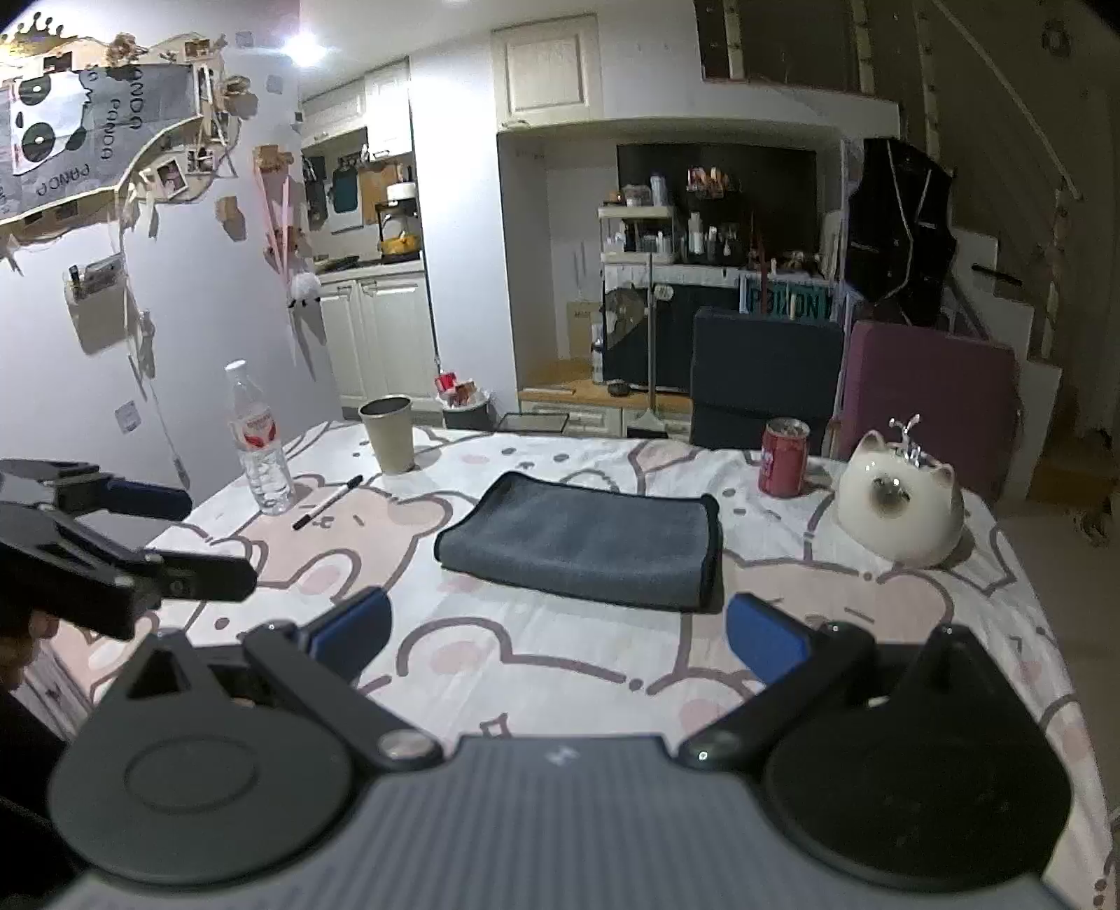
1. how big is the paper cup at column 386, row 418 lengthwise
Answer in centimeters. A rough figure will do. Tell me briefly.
Somewhere around 12 centimeters.
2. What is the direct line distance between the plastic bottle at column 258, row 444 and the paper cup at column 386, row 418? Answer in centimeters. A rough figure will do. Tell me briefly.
It comes to 19 centimeters.
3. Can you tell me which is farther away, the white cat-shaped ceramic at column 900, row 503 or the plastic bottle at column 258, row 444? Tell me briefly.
The farther one is the plastic bottle.
